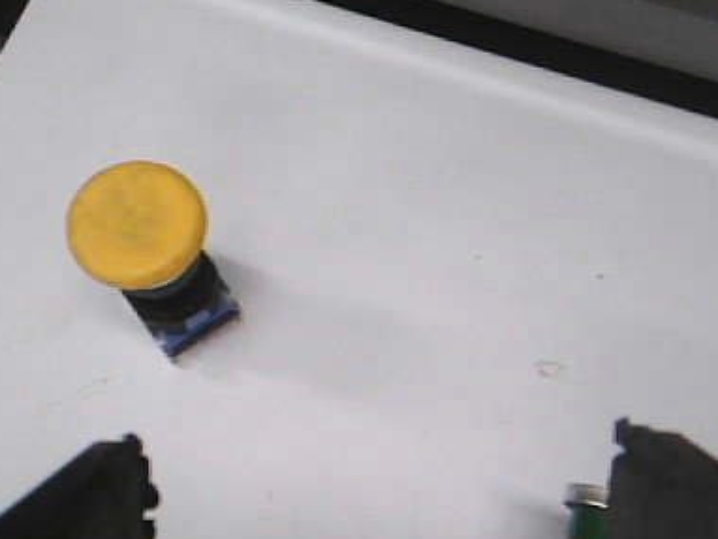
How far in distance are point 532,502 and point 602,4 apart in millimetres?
173

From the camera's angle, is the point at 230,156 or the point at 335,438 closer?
the point at 335,438

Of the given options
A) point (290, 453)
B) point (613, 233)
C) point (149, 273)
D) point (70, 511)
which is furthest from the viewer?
point (613, 233)

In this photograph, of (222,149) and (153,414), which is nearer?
(153,414)

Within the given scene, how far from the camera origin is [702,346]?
31.9cm

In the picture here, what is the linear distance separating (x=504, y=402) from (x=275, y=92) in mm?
146

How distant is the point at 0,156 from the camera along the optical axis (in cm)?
34.2

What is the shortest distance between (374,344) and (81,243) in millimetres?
108

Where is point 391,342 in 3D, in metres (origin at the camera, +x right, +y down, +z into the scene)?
(0.011, 0.025, 0.318)

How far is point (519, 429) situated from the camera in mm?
306

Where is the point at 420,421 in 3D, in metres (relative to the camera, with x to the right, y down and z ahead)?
(0.020, 0.051, 0.307)

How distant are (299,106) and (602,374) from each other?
15.0 cm

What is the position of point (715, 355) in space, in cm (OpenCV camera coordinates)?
(12.4, 3.0, 31.8)

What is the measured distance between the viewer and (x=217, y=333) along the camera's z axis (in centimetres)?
31.9

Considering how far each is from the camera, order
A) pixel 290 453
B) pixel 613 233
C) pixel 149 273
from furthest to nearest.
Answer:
1. pixel 613 233
2. pixel 290 453
3. pixel 149 273

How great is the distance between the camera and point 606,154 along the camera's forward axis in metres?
0.347

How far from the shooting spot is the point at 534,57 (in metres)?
0.363

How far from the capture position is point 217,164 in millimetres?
343

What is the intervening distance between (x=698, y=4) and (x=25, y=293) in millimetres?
245

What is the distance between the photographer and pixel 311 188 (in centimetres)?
34.0

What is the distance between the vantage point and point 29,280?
0.326 meters

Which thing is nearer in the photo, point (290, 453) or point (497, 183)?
point (290, 453)

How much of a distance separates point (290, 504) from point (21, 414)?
0.309ft
